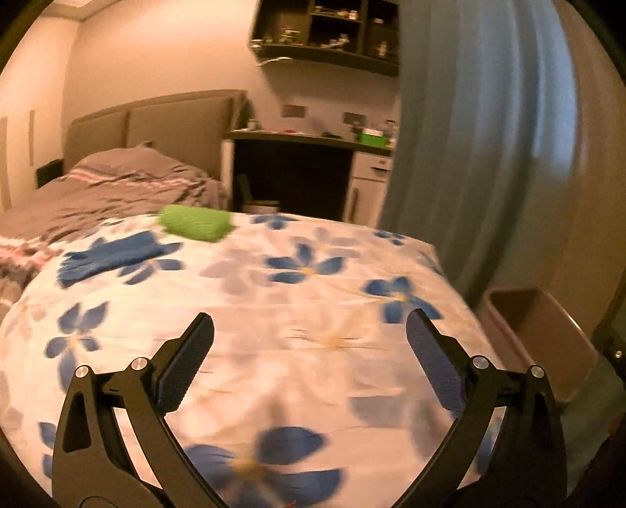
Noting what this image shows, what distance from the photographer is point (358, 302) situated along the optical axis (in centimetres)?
24.2

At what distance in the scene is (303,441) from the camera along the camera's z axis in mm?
114

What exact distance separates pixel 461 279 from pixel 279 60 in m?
1.48

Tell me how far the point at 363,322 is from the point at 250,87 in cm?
179.3

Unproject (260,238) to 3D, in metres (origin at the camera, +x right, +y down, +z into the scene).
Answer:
(-0.073, -0.016, 0.348)

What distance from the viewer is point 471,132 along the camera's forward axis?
1.905ft

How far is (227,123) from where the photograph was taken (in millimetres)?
1332

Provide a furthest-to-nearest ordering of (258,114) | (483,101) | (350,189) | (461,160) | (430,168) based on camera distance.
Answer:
(258,114) → (350,189) → (430,168) → (461,160) → (483,101)

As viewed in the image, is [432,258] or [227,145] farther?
[227,145]

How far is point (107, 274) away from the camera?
223 mm

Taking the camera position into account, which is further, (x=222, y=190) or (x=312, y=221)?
(x=222, y=190)

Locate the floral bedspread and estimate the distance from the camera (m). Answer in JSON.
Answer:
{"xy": [297, 297], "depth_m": 0.240}

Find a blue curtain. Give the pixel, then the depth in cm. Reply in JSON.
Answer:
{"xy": [481, 137], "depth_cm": 53.4}

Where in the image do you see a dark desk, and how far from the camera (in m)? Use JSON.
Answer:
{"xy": [297, 172], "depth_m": 1.480}

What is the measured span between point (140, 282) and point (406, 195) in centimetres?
108.8

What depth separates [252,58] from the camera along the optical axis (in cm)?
128.4

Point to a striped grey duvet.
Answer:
[98, 192]

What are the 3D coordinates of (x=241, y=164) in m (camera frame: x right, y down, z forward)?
(-0.439, -0.545, 1.423)

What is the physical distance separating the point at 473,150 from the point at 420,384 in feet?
2.41

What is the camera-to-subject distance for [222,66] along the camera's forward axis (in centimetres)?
128.1

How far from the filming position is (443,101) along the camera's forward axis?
70.2 centimetres
